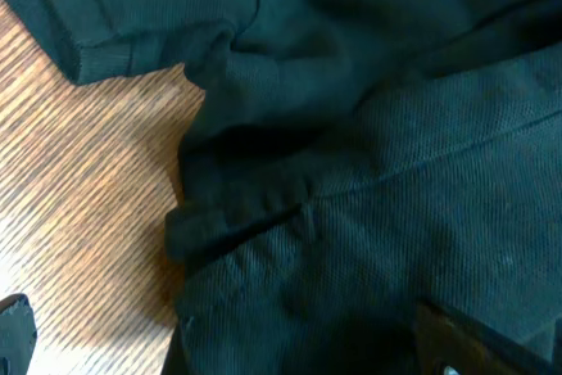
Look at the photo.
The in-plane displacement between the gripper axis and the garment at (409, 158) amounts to 4.5 cm to the right and 3.1 cm up.
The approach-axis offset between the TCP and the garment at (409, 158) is 2.0 cm.
